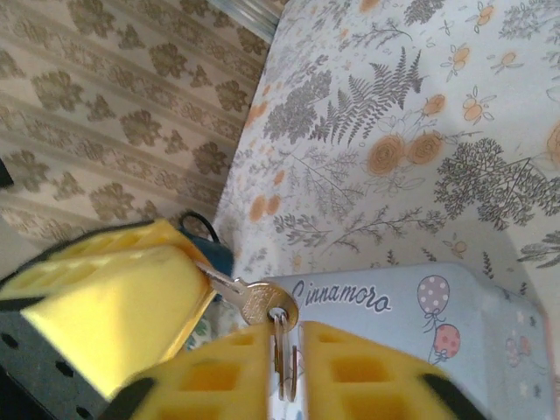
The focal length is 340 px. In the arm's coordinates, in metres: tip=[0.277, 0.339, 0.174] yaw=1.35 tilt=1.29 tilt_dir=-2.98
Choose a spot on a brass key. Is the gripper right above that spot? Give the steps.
Brass key: at (255, 303)
Spot straight below the gripper: (286, 339)
Gap right in the image ≈ -0.004 m
Gap up in the image ≈ 0.009 m
Image right, in the arm's axes = (cos(yaw), sin(yaw)) = (cos(1.35), sin(1.35)) = (0.219, 0.976)
Image up, in the arm's axes = (-sin(yaw), cos(yaw)) = (-0.976, 0.219)
Move = gap right * image right + gap up * image up = -0.004 * (0.219, 0.976) + 0.009 * (-0.976, 0.219) = (-0.010, -0.002) m
Goal = tip + move = (0.277, 0.339) + (-0.010, -0.002) = (0.267, 0.337) m
Distance to move = sqrt((-0.010)^2 + (-0.002)^2) = 0.010 m
Lined up (within 0.02 m)? 0.010 < 0.02, so yes
